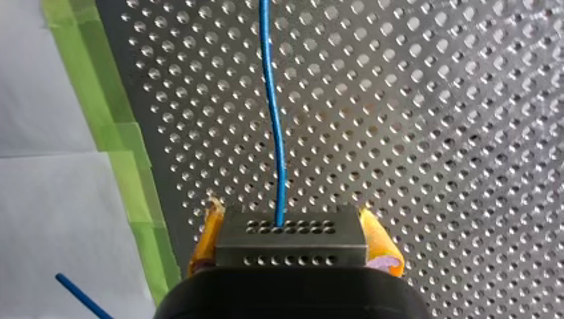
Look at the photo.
Q1. Give an estimate of the distance between the surface at <398, 261> and the surface at <492, 45>. Reply in plain English.
A1. Somewhere around 24.7 centimetres.

Q2. Range to the surface at <398, 261>? Reply in plain English.
A2. 12.2 centimetres, roughly.

Q3. Would you say the surface at <13, 81> sits under 50 centimetres away from the camera?
A3. yes

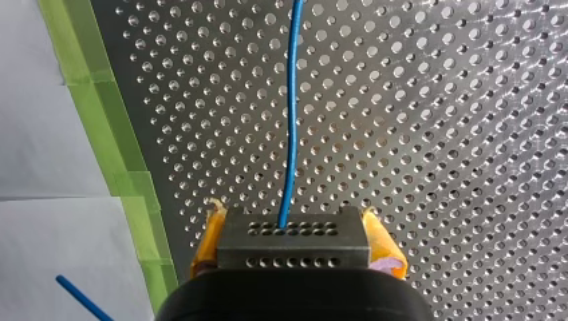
Q4. Give an estimate of the distance between the surface at <456, 145> and the perforated table at <434, 100>. Reply in plain English.
A4. Somewhere around 4.5 centimetres.

Q5. Range to the perforated table at <434, 100>? Reply in plain English.
A5. 34.8 centimetres, roughly.

Q6. Would you say the surface at <121, 222> sits under 60 centimetres away from the camera?
A6. yes

